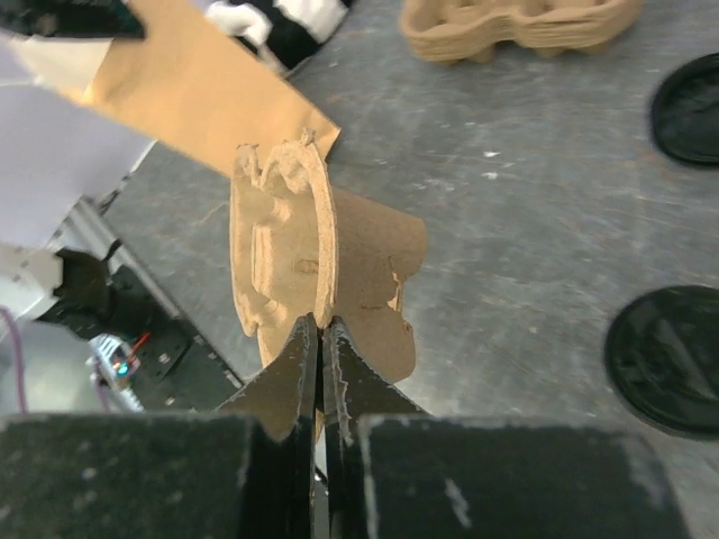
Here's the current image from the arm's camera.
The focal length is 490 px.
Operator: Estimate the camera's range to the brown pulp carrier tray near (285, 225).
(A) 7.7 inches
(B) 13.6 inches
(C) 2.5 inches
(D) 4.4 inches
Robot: (A) 7.7 inches
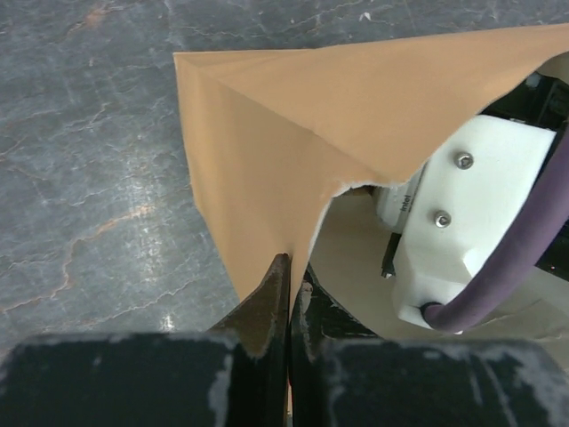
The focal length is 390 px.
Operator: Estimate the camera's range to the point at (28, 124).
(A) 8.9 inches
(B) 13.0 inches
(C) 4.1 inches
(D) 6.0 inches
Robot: (B) 13.0 inches
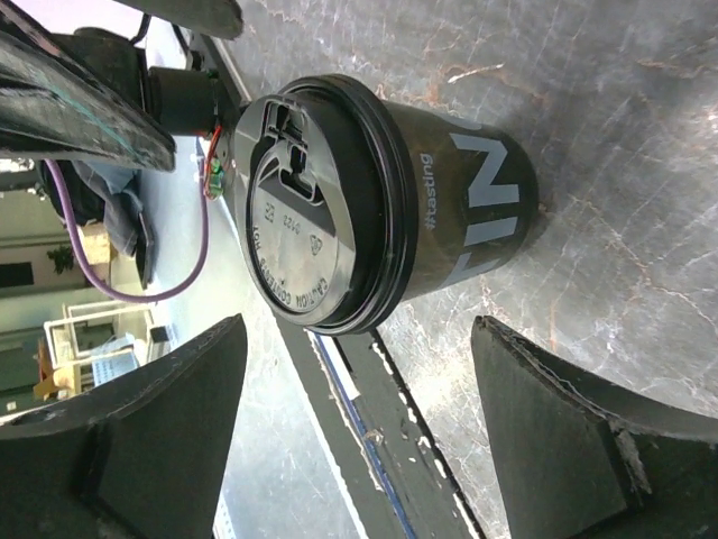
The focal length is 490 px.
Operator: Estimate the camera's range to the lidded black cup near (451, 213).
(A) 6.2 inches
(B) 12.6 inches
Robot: (A) 6.2 inches
